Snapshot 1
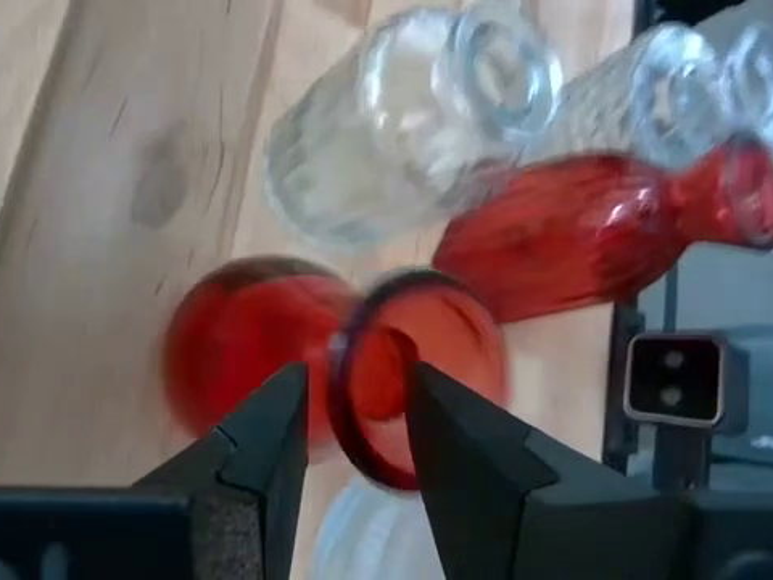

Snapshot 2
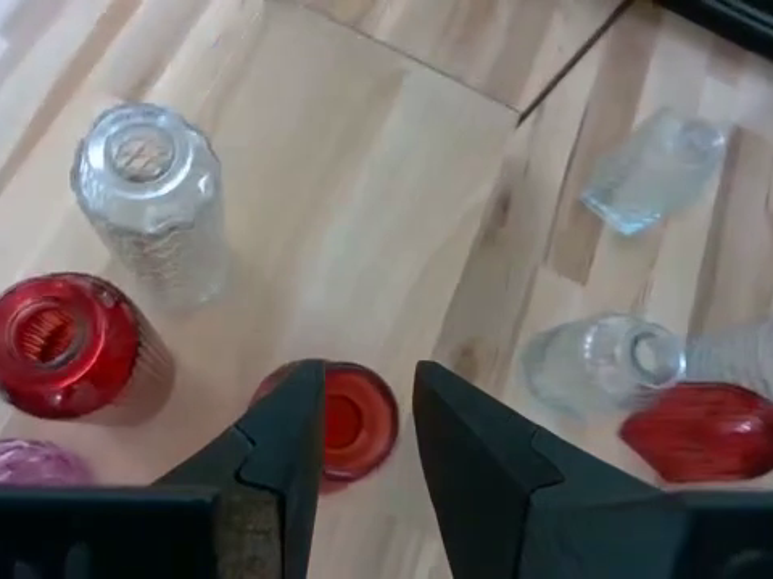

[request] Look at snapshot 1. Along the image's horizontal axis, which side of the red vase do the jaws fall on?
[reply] left
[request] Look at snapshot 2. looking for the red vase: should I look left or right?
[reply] right
